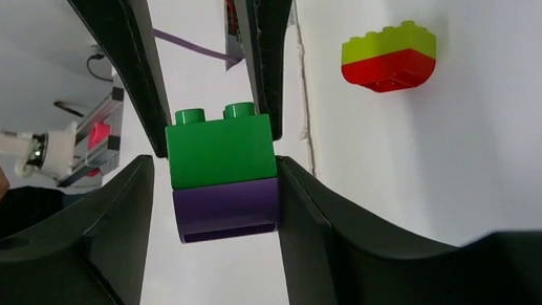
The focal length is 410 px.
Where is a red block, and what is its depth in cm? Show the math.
Pixel: (403, 69)
Endpoints: (348, 81), (435, 63)
Apparent size = √((435 - 348)² + (81 - 63)²) = 89 px
True size ≈ 6.3 cm
Distance from the camera = focal length · true size / apparent size = 410 · 6.3 / 89 = 29.0 cm
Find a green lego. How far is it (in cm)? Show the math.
Pixel: (228, 150)
Endpoints: (168, 151), (272, 138)
Apparent size = √((272 - 168)² + (151 - 138)²) = 105 px
True size ≈ 3.2 cm
Distance from the camera = focal length · true size / apparent size = 410 · 3.2 / 105 = 12.5 cm
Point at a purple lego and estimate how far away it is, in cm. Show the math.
Pixel: (235, 210)
Endpoints: (177, 217), (278, 204)
Apparent size = √((278 - 177)² + (217 - 204)²) = 102 px
True size ≈ 3.1 cm
Distance from the camera = focal length · true size / apparent size = 410 · 3.1 / 102 = 12.5 cm
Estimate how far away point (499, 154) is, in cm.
25.3
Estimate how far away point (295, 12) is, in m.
0.449
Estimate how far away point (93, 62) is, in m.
1.419
